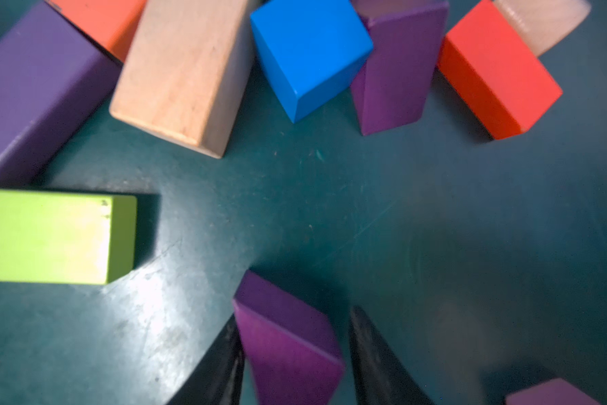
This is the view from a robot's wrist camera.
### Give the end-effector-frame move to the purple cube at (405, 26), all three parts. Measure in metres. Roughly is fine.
It needs 0.04 m to the right, 0.10 m up and 0.03 m forward.

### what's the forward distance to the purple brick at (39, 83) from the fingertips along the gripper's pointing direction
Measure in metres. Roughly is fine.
0.03 m or so.

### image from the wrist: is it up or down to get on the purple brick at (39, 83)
Go up to aim at the purple brick at (39, 83).

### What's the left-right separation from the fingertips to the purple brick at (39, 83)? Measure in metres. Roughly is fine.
Probably 0.09 m to the left.

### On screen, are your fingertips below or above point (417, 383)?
The fingertips appear above point (417, 383) in the image.

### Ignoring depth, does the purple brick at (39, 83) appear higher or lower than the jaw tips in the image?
In the image, the purple brick at (39, 83) appears higher than the jaw tips.

